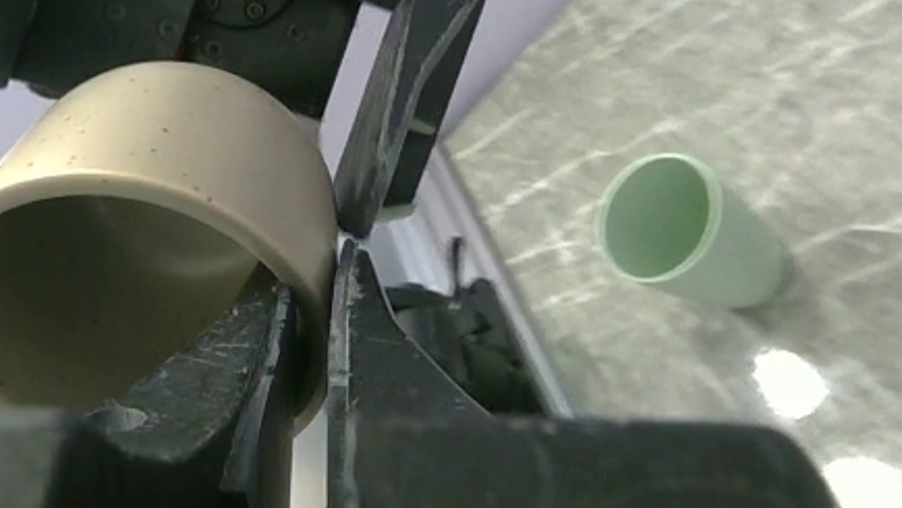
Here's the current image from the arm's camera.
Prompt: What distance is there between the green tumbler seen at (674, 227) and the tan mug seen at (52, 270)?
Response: Best guess: 44.4 cm.

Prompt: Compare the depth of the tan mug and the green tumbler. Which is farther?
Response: The green tumbler.

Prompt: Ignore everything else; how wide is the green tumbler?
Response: Around 6.6 cm, I'd say.

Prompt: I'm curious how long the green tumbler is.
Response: around 11.9 cm

